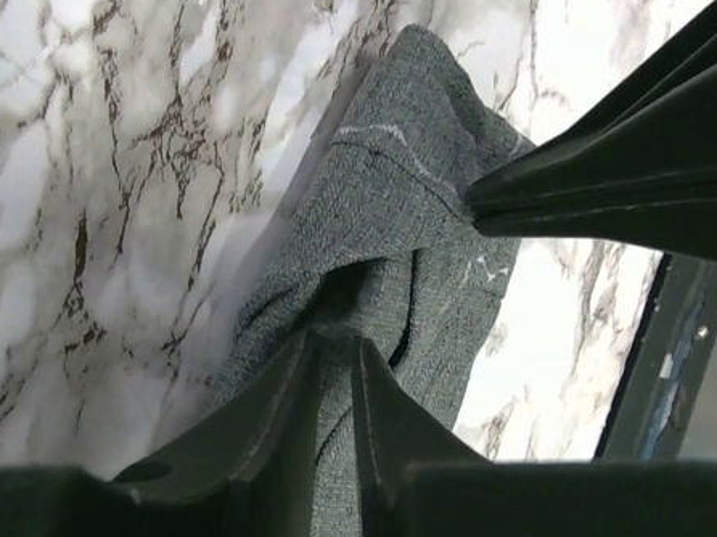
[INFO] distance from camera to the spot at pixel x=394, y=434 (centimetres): 8.6
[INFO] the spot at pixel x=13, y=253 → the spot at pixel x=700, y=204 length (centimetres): 12.5
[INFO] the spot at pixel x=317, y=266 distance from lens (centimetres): 14.9
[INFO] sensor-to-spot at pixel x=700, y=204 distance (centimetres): 10.8
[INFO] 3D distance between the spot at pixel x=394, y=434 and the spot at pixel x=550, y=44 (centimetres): 19.9
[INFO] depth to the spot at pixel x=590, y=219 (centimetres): 13.1
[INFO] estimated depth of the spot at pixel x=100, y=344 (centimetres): 13.4
